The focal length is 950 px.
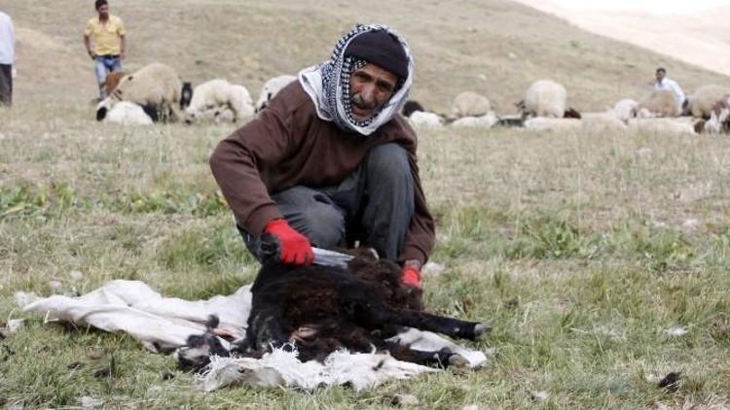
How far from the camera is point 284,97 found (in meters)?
3.49

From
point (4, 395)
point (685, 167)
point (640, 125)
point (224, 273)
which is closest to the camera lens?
point (4, 395)

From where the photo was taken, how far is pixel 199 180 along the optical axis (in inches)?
244

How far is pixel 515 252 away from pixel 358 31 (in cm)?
182

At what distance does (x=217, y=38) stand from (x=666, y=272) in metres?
22.2

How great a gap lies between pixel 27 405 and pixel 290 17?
26.4m

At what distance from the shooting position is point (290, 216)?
3.53 metres

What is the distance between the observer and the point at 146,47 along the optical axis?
24.0m

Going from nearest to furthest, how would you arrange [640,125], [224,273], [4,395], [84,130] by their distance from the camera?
[4,395]
[224,273]
[84,130]
[640,125]

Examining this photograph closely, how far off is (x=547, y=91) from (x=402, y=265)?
14504mm

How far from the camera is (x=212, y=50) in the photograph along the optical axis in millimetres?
24328

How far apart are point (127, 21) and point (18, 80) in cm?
678

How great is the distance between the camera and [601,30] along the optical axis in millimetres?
48219

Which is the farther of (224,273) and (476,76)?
(476,76)

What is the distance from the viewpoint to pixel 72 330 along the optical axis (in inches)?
129

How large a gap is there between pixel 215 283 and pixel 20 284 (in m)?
0.78

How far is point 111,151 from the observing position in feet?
24.3

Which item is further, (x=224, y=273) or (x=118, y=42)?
(x=118, y=42)

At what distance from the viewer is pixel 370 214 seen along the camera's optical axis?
12.0 feet

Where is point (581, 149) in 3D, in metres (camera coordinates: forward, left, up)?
(9.23, -2.10, 0.54)

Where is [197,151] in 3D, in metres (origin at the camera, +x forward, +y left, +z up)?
(7.96, 1.41, 0.45)

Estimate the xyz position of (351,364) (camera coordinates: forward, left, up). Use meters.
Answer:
(2.88, 0.04, -0.48)

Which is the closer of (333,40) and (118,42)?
(118,42)
